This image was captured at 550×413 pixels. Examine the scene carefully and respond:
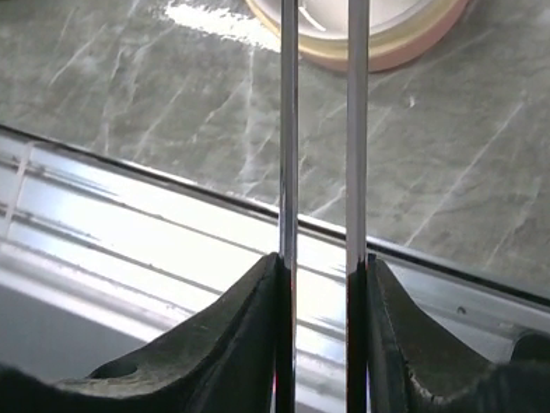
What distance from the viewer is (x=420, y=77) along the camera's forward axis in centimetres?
27.6

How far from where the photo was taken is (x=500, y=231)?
26.4cm

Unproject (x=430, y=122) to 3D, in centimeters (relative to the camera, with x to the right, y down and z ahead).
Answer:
(8.0, -4.3, 27.5)

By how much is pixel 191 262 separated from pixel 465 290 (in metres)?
0.15

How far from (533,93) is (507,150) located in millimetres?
31

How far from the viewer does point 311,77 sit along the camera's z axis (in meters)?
0.29

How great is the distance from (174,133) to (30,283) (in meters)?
0.13

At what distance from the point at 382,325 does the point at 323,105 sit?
0.21 m

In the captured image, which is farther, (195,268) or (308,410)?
(195,268)

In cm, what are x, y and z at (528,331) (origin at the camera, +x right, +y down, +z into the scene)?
(12.5, 6.2, 26.0)

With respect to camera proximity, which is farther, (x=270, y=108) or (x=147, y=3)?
(x=147, y=3)

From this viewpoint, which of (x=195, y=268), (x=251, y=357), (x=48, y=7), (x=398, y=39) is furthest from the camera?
(x=48, y=7)

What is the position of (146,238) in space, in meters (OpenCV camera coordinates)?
(-0.073, 0.019, 0.328)

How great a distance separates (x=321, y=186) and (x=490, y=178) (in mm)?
88

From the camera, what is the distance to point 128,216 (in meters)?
0.33

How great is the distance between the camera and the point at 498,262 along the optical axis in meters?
0.26

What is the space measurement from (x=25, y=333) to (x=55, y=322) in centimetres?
2.2

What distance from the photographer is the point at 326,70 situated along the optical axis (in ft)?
0.96

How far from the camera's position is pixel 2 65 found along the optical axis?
1.184 ft

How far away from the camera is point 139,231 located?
32.9 centimetres

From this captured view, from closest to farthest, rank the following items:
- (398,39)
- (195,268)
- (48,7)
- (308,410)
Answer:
1. (398,39)
2. (308,410)
3. (195,268)
4. (48,7)

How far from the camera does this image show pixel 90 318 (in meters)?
0.34

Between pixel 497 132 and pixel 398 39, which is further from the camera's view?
pixel 497 132
